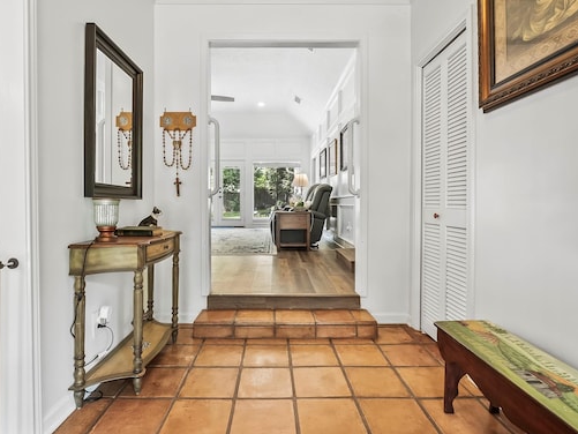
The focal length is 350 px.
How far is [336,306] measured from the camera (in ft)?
9.39

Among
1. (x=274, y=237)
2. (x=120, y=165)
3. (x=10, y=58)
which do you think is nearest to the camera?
(x=10, y=58)

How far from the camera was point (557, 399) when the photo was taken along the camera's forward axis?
106cm

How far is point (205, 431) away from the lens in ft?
4.92

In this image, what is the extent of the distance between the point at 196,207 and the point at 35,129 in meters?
1.46

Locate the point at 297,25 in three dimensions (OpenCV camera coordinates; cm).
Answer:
(6, -154, 281)

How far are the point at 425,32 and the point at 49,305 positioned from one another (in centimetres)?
290

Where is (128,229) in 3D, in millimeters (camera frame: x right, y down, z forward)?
(-910, 69, 1911)

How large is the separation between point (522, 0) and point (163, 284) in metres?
2.79

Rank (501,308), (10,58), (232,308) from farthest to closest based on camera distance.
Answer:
(232,308), (501,308), (10,58)

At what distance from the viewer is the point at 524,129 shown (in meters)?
1.58

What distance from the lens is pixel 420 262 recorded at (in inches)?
108

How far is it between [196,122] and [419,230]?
6.38 ft

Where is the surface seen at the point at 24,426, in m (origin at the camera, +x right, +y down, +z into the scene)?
(-1.08, 0.86, 1.36)

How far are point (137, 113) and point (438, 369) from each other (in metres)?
2.58

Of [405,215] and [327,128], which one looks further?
[327,128]

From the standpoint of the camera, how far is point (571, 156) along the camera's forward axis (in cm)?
134

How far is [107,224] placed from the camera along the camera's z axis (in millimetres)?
1752

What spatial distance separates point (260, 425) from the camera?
61.0 inches

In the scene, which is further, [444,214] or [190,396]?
[444,214]

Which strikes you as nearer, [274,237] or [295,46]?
[295,46]

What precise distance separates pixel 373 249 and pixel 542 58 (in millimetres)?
1699

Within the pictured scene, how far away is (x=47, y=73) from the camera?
1474mm
